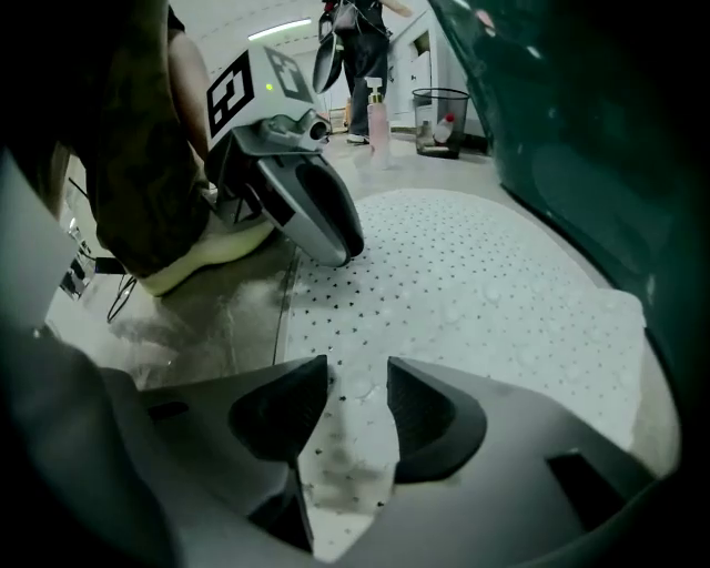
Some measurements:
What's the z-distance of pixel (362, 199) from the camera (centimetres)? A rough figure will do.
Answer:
31 cm.
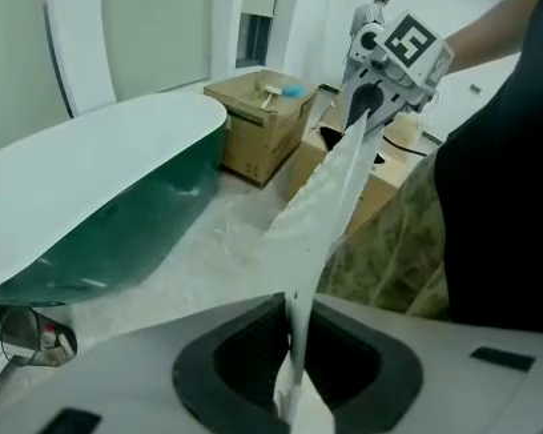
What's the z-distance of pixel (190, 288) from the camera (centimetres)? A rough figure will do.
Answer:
91 cm.
